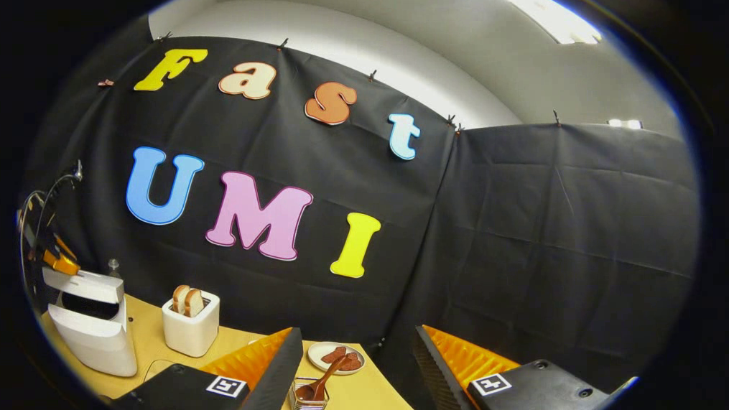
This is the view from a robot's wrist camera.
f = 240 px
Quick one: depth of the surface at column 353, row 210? 93.8 centimeters or so.
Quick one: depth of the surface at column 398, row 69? 122.0 centimeters or so.
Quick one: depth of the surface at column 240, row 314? 70.3 centimeters or so.
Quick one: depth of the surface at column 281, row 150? 81.5 centimeters or so.
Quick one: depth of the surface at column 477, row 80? 168.2 centimeters or so.
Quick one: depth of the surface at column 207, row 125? 68.4 centimeters or so.
